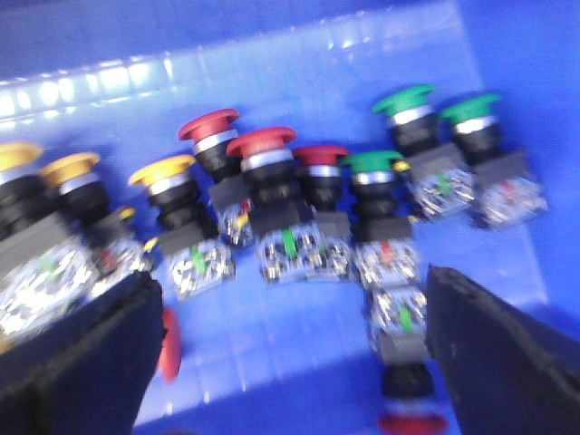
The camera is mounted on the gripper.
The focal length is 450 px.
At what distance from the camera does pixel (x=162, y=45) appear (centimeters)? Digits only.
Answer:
27.8
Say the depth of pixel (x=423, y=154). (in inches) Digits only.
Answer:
10.3
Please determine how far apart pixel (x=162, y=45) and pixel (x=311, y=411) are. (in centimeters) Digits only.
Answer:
24.0
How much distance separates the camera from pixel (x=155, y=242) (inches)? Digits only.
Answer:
9.5
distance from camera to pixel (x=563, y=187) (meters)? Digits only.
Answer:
0.258
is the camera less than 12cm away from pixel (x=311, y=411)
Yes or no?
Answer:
No.
